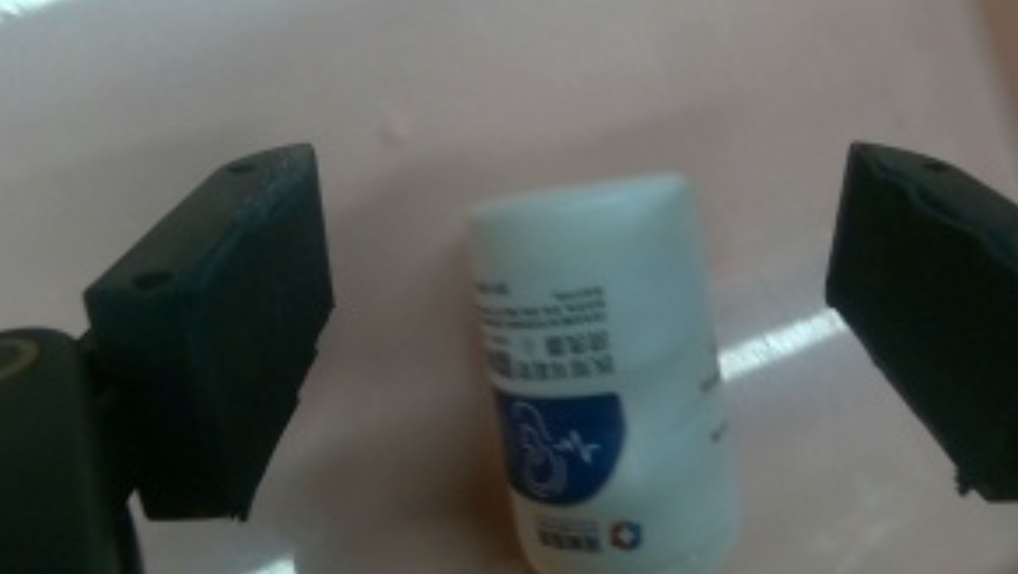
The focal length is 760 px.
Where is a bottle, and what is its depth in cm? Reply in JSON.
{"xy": [585, 253], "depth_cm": 8.8}
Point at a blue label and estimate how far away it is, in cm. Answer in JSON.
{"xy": [561, 432], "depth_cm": 9.2}
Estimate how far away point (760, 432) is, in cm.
12.8
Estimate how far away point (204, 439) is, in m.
0.068
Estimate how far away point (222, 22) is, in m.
0.109
